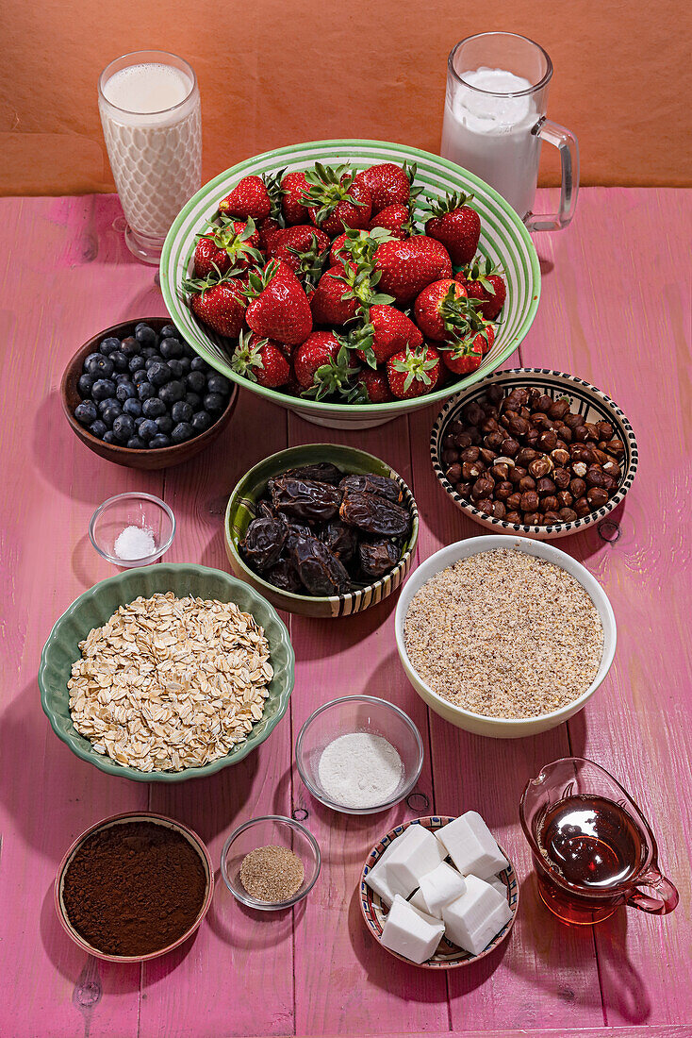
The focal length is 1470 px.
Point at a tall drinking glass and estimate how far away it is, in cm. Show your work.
Position in the image: (151, 142)
Edges: (148, 51), (155, 262)
Span in pixels = sqrt((155 - 148)^2 + (262 - 51)^2) = 211 px
Actual span: about 15.3 cm
Depth = focal length * actual span / span in pixels = 1470 * 15.3 / 211 = 106.6 cm
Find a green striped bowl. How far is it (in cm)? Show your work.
Position in the image: (360, 156)
Edges: (161, 268), (537, 265)
Span in pixels = sqrt((537 - 161)^2 + (268 - 265)^2) = 376 px
Actual span: about 25.8 cm
Depth = focal length * actual span / span in pixels = 1470 * 25.8 / 376 = 100.9 cm
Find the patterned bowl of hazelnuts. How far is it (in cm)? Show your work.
Position in the image: (535, 453)
Edges: (431, 443), (636, 463)
Span in pixels = sqrt((636 - 431)^2 + (463 - 443)^2) = 206 px
Actual span: about 13.8 cm
Depth = focal length * actual span / span in pixels = 1470 * 13.8 / 206 = 98.5 cm
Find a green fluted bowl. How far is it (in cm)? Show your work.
Position in the image: (148, 585)
Edges: (39, 671), (289, 642)
Span in pixels = sqrt((289 - 39)^2 + (671 - 642)^2) = 252 px
Actual span: about 15.3 cm
Depth = focal length * actual span / span in pixels = 1470 * 15.3 / 252 = 89.2 cm
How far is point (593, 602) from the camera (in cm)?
91.5
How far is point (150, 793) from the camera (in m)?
0.896
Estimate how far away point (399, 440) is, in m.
1.028
